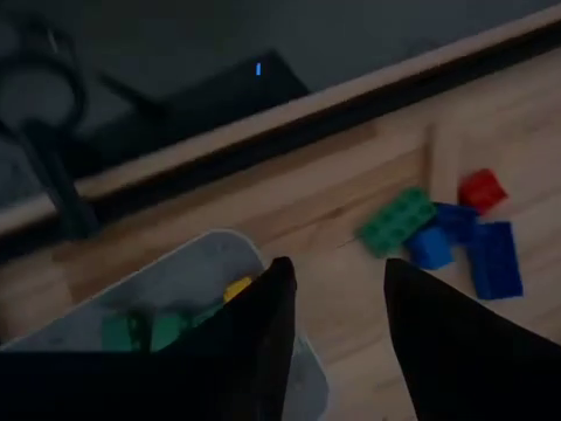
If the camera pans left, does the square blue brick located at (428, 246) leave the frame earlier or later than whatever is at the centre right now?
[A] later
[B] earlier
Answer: [B]
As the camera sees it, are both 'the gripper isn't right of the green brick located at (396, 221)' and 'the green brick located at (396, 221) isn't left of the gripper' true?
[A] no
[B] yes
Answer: [B]
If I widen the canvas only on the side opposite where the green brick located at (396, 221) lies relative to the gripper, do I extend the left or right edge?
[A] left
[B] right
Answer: [A]
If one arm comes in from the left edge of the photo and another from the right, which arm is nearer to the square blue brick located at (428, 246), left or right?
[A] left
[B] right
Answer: [B]
